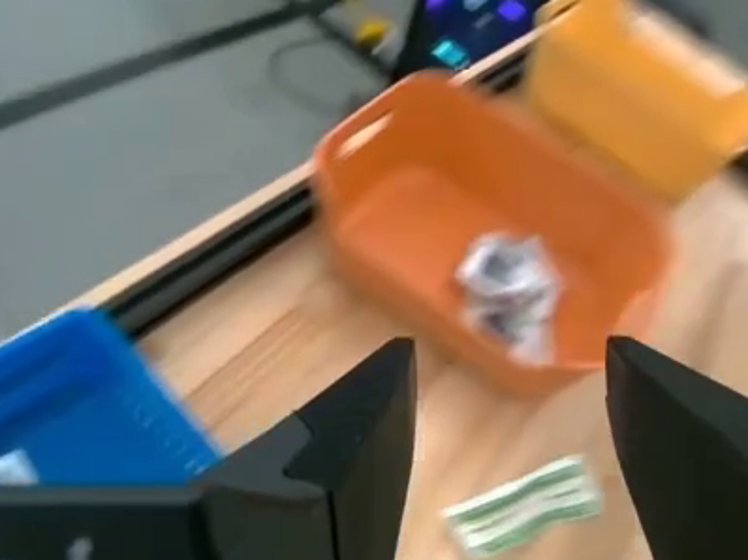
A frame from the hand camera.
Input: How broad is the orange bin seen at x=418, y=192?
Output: 21 centimeters or so.
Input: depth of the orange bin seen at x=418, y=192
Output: 43 centimeters.
